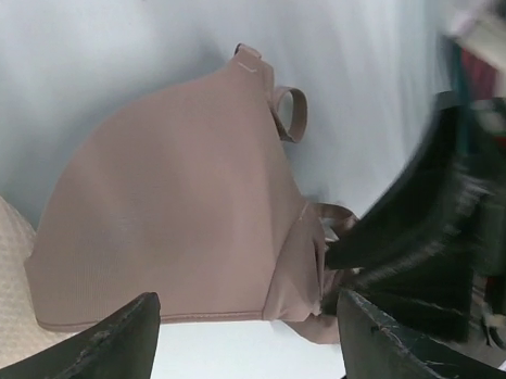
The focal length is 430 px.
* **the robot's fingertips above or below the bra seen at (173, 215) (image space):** Below
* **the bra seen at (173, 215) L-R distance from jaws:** Left: 3.7 centimetres
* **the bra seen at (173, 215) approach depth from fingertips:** 6.4 centimetres
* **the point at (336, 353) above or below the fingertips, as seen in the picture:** Below
